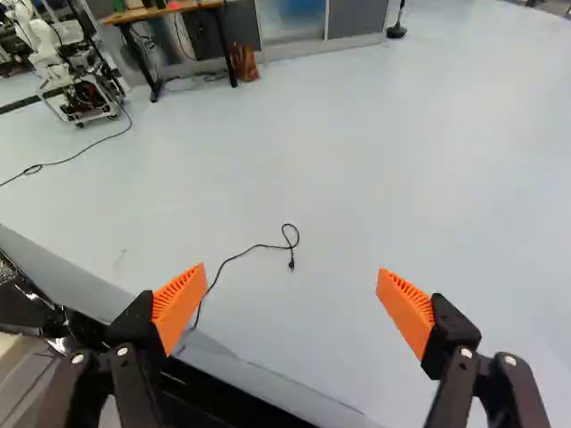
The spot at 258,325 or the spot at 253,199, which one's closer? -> the spot at 258,325
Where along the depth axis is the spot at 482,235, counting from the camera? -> approx. 113.5 cm
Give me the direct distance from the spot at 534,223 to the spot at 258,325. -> approx. 162.3 cm
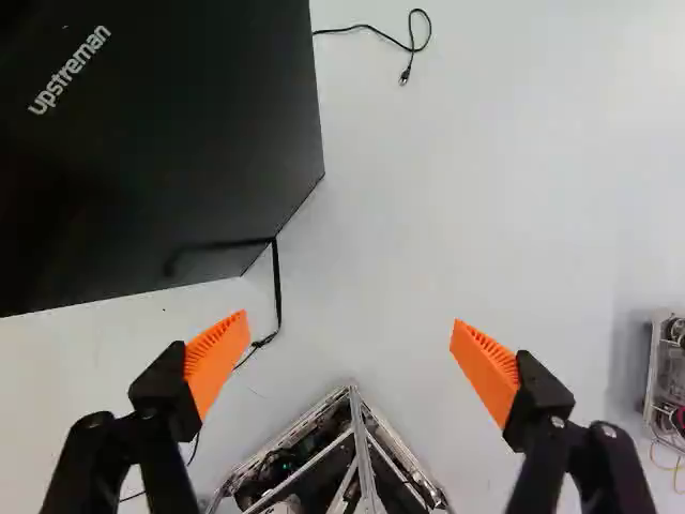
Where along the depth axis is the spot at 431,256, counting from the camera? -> approx. 95.6 cm
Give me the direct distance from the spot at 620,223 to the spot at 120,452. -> approx. 151.8 cm
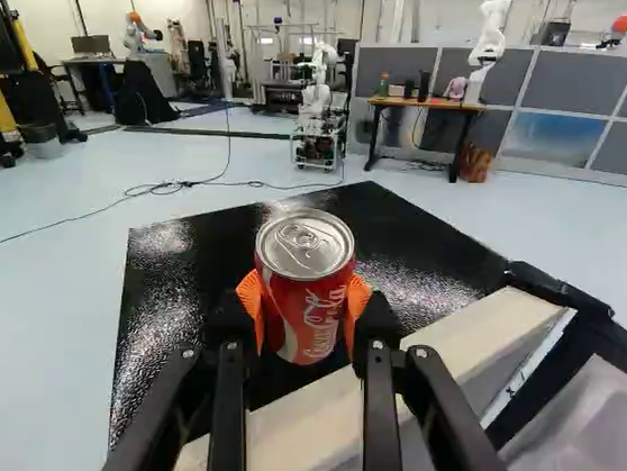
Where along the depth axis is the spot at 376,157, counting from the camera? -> approx. 345.9 cm
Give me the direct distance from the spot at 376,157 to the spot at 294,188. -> approx. 140.8 cm
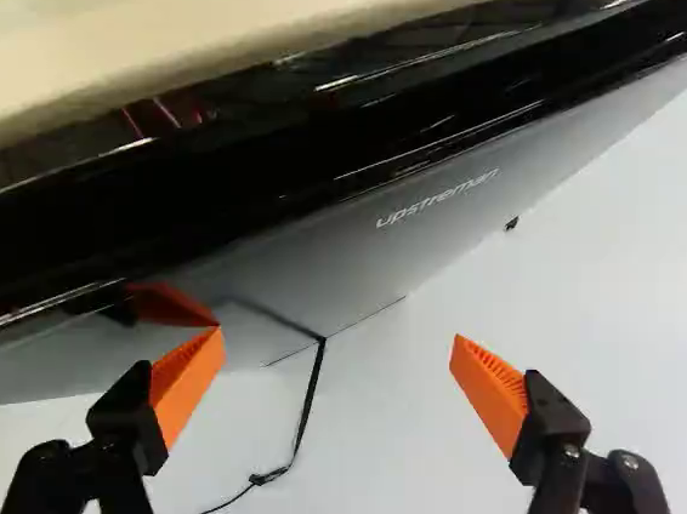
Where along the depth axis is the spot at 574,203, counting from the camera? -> approx. 108.9 cm
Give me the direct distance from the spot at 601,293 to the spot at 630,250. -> approx. 22.7 cm
